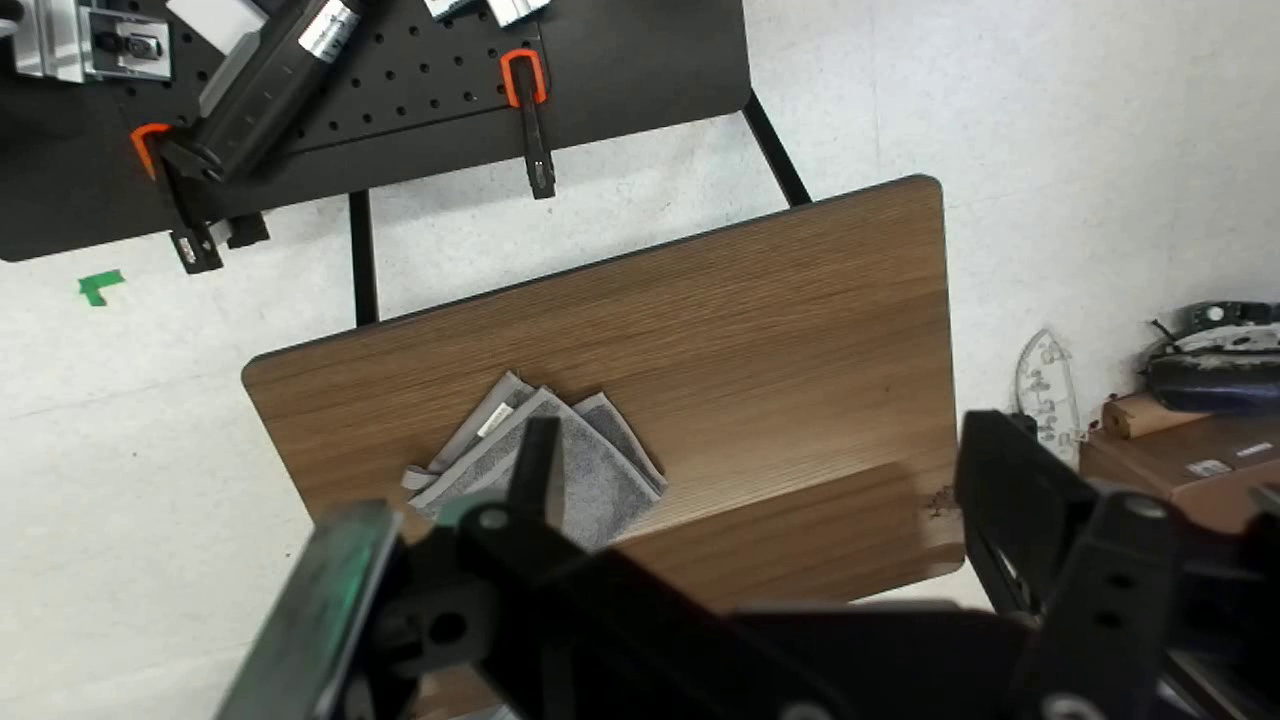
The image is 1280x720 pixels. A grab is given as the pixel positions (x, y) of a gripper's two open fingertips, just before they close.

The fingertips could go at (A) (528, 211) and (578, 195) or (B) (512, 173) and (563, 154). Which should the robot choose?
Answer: B

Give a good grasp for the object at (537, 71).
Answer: [[508, 127], [555, 120]]

